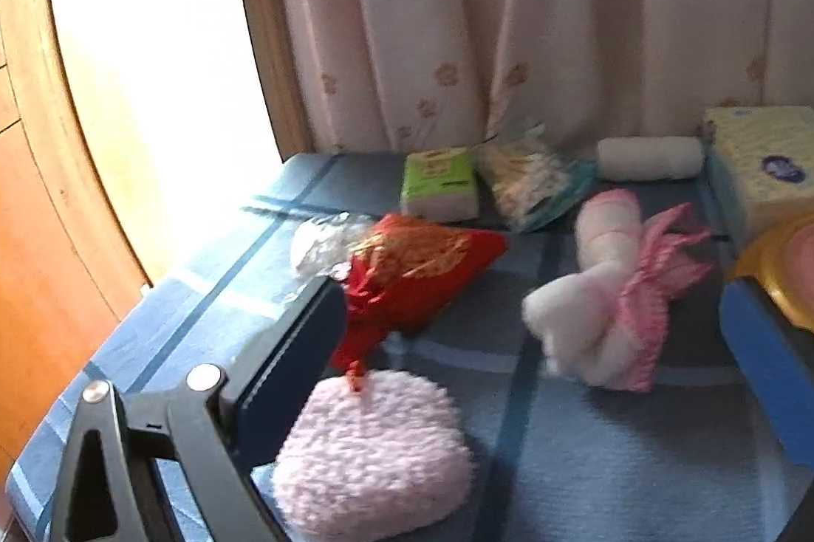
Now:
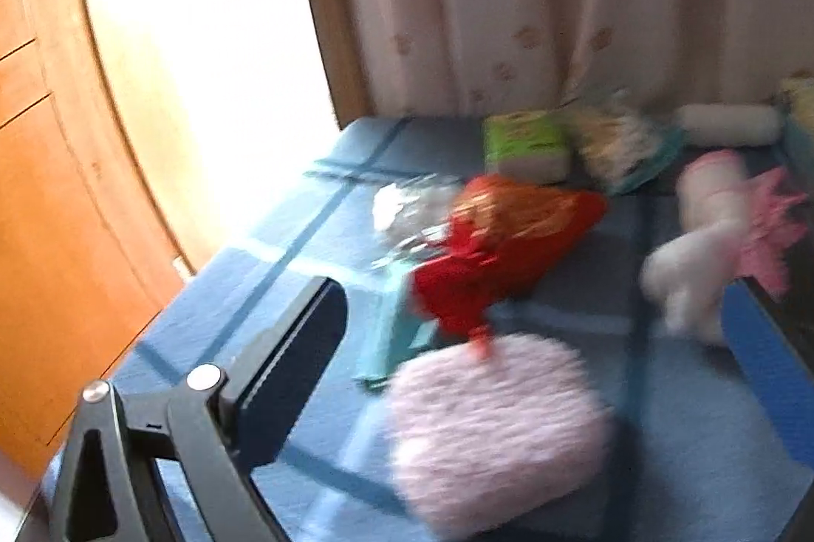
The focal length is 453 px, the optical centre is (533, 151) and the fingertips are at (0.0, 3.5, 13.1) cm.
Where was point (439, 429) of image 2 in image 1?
[310, 451]
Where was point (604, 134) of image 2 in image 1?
[512, 171]
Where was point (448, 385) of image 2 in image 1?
[323, 413]
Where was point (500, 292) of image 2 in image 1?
[390, 330]
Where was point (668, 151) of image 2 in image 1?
[577, 187]
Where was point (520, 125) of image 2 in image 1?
[436, 162]
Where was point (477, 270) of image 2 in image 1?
[363, 308]
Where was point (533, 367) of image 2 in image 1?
[400, 402]
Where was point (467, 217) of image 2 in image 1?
[364, 255]
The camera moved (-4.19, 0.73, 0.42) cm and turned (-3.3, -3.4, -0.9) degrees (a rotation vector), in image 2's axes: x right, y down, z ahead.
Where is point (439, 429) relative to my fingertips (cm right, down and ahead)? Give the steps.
Same point in image 1: (310, 451)
Lens distortion: too large to triangulate
Depth by eye ≈ 12.3 cm
Right of the camera ≈ -3.0 cm
Down from the camera ≈ 8.9 cm
From the fingertips = (right, down, depth) - fingertips = (-3.0, 8.9, 12.3) - (0.0, 3.5, 13.1) = (-3.0, 5.4, -0.8) cm
Is that point where the fingertips would close? no
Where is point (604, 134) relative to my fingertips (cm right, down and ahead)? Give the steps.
Same point in image 1: (512, 171)
Lens distortion: small
Without the rotation = (512, 171) rotated by (3.3, 3.4, 0.9) degrees = (539, 145)
Parallax in x = 539 - 604 = -65 px
Pixels from centre = 539 - 533 = 6 px
Depth = (focal length × move right - pixels from centre × move ahead) / parallax = (453 × (-4.19) - 6 × 0.42) / (-65) = (-1898.07 - 2.52) / (-65) = -1900.59 / (-65) = 29.2 cm
Right of the camera = (x - centre x) × depth / focal length = (604 - 533) × 29.2 / 453 = 4.6 cm
Down from the camera = (y - centre y) × depth / focal length = (134 - 151) × 29.2 / 453 = -1.1 cm
From the fingertips = (right, down, depth) - fingertips = (4.6, -1.1, 29.2) - (0.0, 3.5, 13.1) = (4.6, -4.6, 16.1) cm
Is that point where the fingertips would close? no
